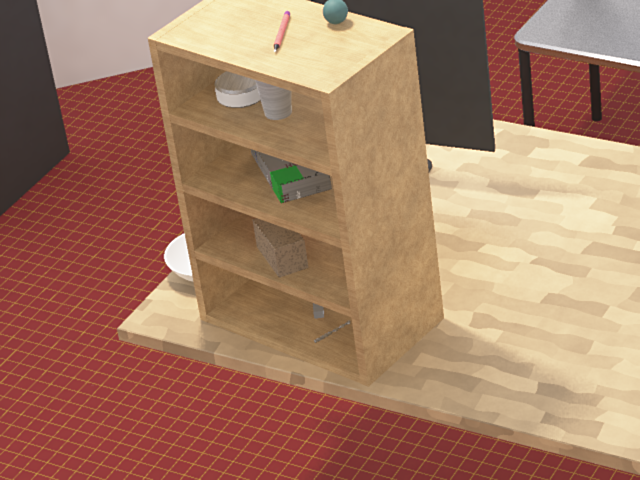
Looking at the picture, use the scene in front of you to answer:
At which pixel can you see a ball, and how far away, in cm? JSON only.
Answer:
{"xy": [335, 11], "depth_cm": 352.8}

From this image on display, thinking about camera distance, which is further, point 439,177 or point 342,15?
point 439,177

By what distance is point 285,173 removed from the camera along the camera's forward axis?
3667 mm

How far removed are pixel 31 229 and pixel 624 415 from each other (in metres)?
2.464

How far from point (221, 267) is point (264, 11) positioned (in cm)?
48.1

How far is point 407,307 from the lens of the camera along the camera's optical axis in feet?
12.268

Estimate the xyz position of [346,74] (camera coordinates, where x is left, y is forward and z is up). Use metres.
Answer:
(-0.043, 3.416, 0.266)

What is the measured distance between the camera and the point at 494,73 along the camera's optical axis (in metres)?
6.028

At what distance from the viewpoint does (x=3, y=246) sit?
5.599 meters

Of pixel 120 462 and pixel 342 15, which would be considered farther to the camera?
pixel 120 462

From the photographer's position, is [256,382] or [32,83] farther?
[32,83]

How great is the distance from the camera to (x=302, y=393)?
4.943 m

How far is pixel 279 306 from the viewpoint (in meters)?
3.907

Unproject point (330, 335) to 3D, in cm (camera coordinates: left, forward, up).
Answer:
(-1.9, 381.7, -17.1)

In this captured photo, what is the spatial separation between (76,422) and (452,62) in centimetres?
146.2

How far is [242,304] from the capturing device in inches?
154.58

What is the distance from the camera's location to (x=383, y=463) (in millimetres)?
4707

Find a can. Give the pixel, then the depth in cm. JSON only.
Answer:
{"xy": [236, 90], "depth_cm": 363.5}

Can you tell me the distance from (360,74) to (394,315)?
0.494 metres
